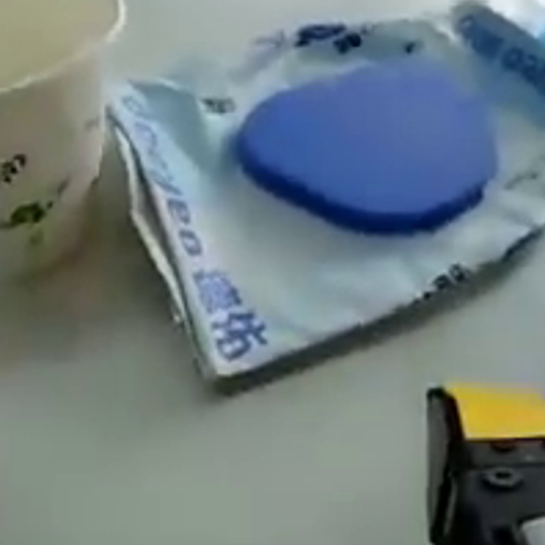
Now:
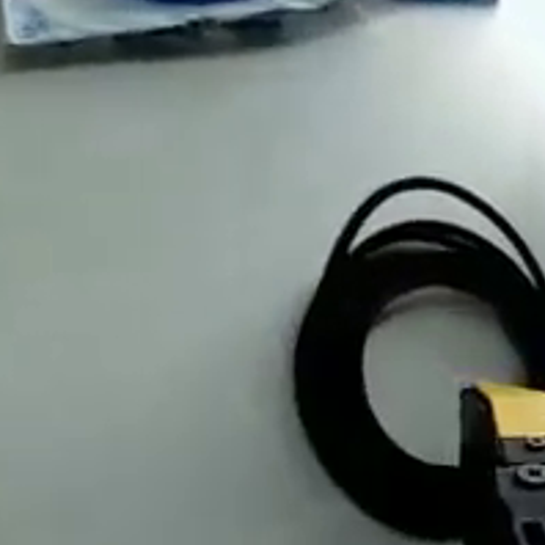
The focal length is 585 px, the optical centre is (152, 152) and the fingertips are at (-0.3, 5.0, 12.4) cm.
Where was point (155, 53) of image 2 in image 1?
[397, 328]
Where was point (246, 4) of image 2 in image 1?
[480, 219]
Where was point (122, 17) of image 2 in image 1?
[347, 284]
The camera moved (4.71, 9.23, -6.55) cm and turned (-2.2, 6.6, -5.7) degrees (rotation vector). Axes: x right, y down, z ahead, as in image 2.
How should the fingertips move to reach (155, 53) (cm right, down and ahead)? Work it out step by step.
Same point in image 1: (397, 328)
Lens distortion: noticeable, but triangulation still works here
Without the rotation = (397, 328) rotated by (2.2, -6.6, 5.7) degrees = (303, 317)
Shift in y = 317 - 53 = 264 px
Pixels from centre = 317 - 152 = 165 px
Depth = (focal length * move down - pixels from centre * move ahead) / shift = (585 * 9.23 - 165 * (-6.55)) / 264 = (5399.55 - (-1080.75)) / 264 = 6480.3 / 264 = 24.5 cm
Right of the camera = (x - centre x) * depth / focal length = (155 - 152) * 24.5 / 585 = 0.1 cm
Down from the camera = (y - centre y) * depth / focal length = (53 - 152) * 24.5 / 585 = -4.1 cm
From the fingertips = (right, down, depth) - fingertips = (0.1, -4.1, 24.5) - (-0.3, 5.0, 12.4) = (0.4, -9.1, 12.1) cm
Is that point where the fingertips would close? no
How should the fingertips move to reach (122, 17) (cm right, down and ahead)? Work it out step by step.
Same point in image 1: (347, 284)
Lens distortion: noticeable, but triangulation still works here
Without the rotation = (347, 284) rotated by (2.2, -6.6, 5.7) degrees = (261, 272)
Shift in y = 272 - 17 = 255 px
Pixels from centre = 272 - 152 = 120 px
Depth = (focal length * move down - pixels from centre * move ahead) / shift = (585 * 9.23 - 120 * (-6.55)) / 255 = (5399.55 - (-786)) / 255 = 6185.55 / 255 = 24.3 cm
Right of the camera = (x - centre x) * depth / focal length = (122 - 152) * 24.3 / 585 = -1.2 cm
Down from the camera = (y - centre y) * depth / focal length = (17 - 152) * 24.3 / 585 = -5.6 cm
From the fingertips = (right, down, depth) - fingertips = (-1.2, -5.6, 24.3) - (-0.3, 5.0, 12.4) = (-0.9, -10.6, 11.9) cm
Is that point where the fingertips would close? no
